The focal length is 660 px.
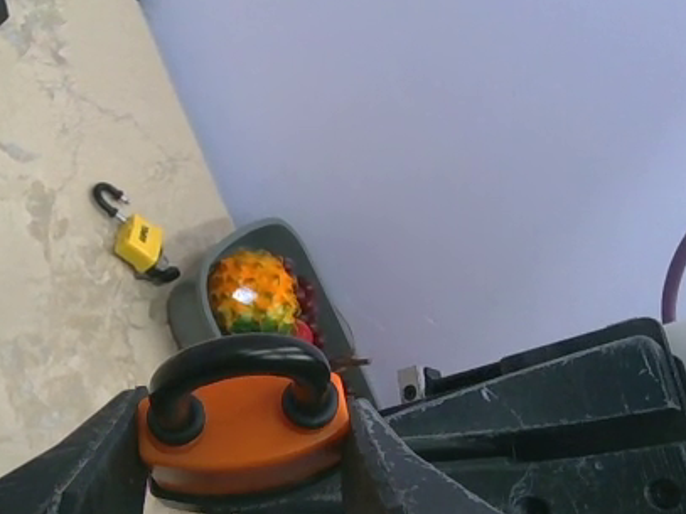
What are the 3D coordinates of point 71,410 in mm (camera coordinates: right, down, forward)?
(-214, 121, 494)

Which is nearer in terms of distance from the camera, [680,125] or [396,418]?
[396,418]

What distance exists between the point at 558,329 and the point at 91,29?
2.015 feet

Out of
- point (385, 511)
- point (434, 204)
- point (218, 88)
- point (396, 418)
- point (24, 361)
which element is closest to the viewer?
point (385, 511)

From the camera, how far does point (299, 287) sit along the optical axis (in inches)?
29.94

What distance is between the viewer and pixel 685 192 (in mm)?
709

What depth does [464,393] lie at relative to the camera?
190 millimetres

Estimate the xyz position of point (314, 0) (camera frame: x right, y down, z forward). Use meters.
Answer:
(-0.036, -0.301, 0.791)

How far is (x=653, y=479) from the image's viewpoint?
17.3cm

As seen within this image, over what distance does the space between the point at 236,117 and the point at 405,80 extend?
22.1 centimetres

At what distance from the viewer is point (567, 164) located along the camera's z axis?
736 millimetres

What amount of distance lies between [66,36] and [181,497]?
0.647 metres

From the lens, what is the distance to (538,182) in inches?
29.49

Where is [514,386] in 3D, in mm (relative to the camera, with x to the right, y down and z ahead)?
(48, 37, 190)

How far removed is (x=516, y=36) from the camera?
0.730 meters

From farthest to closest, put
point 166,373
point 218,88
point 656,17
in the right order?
point 218,88, point 656,17, point 166,373

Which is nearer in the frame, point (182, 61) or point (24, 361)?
point (24, 361)

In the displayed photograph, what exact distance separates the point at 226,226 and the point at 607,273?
0.437 metres

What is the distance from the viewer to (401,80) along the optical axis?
775 mm

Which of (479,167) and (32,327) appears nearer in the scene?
(32,327)

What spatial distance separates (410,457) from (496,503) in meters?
0.090

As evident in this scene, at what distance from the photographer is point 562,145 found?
73.5cm

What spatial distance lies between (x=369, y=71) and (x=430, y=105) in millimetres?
82
